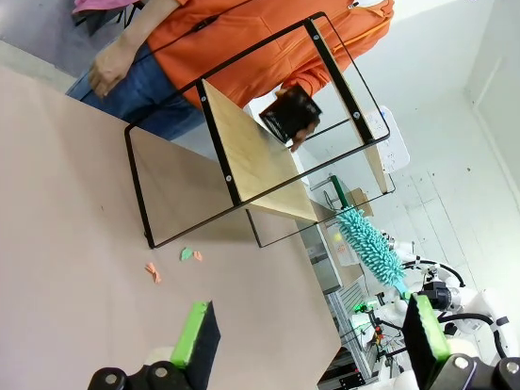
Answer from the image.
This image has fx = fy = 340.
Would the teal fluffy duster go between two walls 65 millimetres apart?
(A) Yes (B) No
B
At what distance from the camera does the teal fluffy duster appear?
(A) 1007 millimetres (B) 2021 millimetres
A
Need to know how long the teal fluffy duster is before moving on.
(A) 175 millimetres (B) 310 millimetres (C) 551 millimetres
B
